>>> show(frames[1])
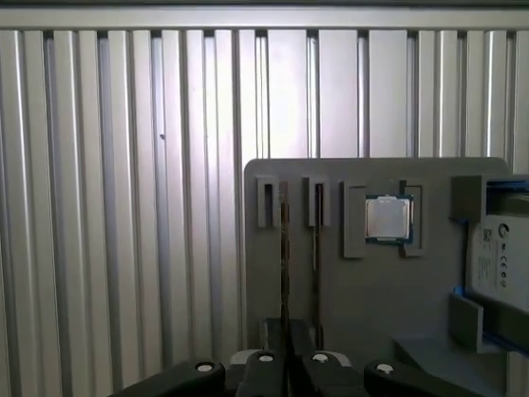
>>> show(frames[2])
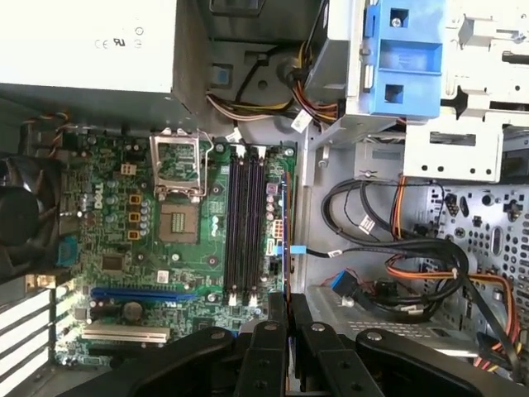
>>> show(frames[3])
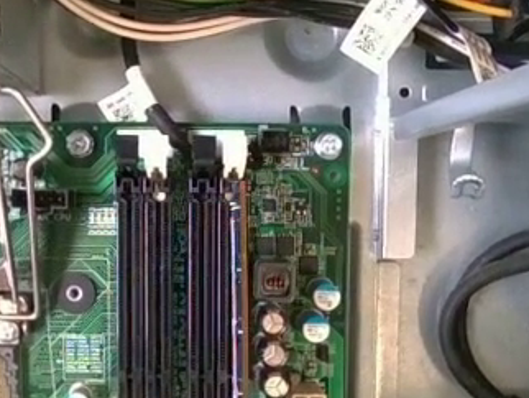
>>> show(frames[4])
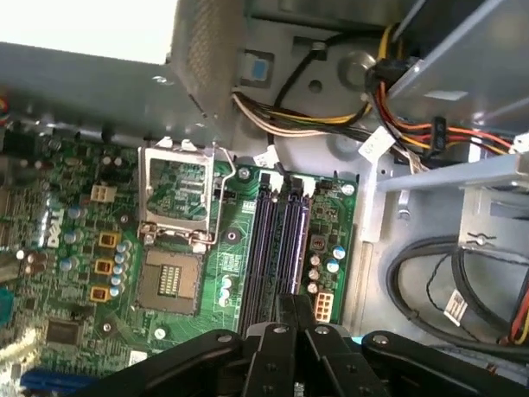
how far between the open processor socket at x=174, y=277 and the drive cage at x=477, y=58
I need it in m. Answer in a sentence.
The estimated distance from the drive cage at x=477, y=58 to the open processor socket at x=174, y=277 is 0.210 m.

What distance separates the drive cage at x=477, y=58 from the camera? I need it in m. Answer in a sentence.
Measured from the camera, the drive cage at x=477, y=58 is 0.137 m away.

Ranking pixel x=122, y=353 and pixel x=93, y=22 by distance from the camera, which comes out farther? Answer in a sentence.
Of pixel x=122, y=353 and pixel x=93, y=22, the more remote from the camera is pixel x=122, y=353.

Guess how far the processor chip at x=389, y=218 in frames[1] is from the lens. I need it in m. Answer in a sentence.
The processor chip at x=389, y=218 in frames[1] lies at roughly 0.280 m from the camera.

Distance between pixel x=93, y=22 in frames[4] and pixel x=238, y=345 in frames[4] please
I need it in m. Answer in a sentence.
Pixel x=93, y=22 in frames[4] and pixel x=238, y=345 in frames[4] sit about 0.102 m from each other.

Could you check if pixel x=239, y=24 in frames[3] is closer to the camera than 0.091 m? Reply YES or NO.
NO.

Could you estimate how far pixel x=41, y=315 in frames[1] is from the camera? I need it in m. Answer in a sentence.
By my estimate, pixel x=41, y=315 in frames[1] is 0.281 m from the camera.

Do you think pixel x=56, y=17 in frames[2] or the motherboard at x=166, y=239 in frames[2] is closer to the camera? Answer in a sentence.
Weighing pixel x=56, y=17 in frames[2] against the motherboard at x=166, y=239 in frames[2] for camera distance, the nearer is pixel x=56, y=17 in frames[2].

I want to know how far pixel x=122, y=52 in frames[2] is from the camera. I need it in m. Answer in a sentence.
The camera is separated from pixel x=122, y=52 in frames[2] by 0.194 m.

